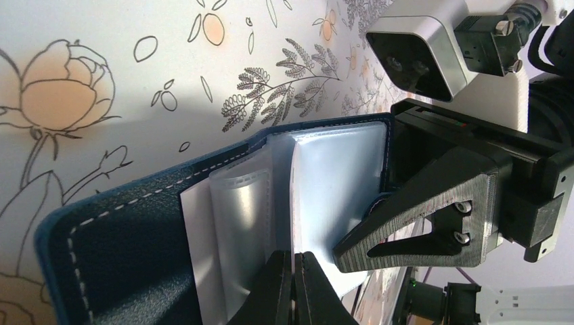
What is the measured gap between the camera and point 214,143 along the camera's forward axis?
3.75 inches

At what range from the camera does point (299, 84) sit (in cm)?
14.0

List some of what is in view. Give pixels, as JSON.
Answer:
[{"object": "clear pockets", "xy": [240, 217]}]

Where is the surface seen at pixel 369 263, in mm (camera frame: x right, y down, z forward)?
(40, 50, 144)

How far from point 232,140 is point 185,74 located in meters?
0.03

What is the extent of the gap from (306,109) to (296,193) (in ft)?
0.16

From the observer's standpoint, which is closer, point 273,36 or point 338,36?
point 273,36

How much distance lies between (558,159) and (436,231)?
0.06 meters

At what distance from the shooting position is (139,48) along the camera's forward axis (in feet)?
0.23

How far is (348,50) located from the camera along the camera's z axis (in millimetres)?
191

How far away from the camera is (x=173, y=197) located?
0.263 feet

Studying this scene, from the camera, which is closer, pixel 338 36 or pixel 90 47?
pixel 90 47

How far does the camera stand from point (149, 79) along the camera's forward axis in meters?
0.07

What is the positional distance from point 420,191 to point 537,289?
0.43m

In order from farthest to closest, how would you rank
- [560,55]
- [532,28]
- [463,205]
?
[560,55] → [463,205] → [532,28]

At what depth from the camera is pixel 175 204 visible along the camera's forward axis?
0.08m

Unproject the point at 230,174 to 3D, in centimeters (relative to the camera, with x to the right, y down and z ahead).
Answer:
(-1.8, 0.4, 9.3)

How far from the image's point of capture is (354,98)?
0.21 meters
